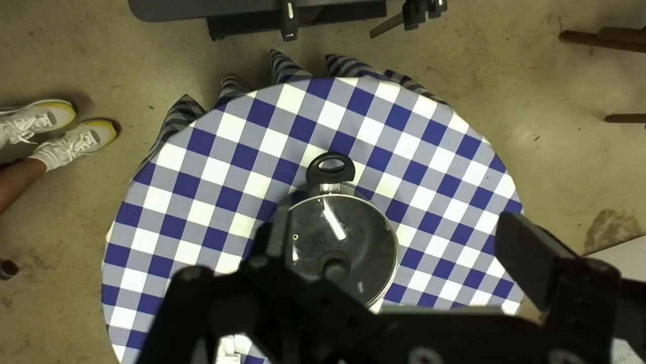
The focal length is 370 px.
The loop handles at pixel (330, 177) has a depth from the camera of 60.2cm.
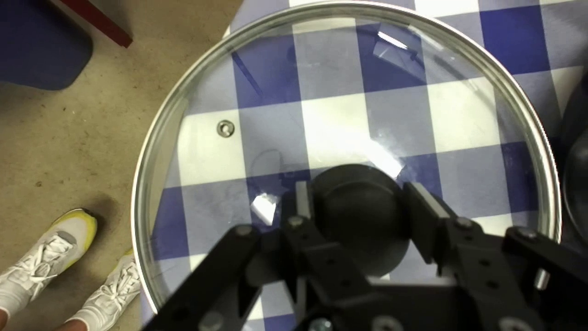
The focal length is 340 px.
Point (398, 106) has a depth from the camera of 21.5cm.
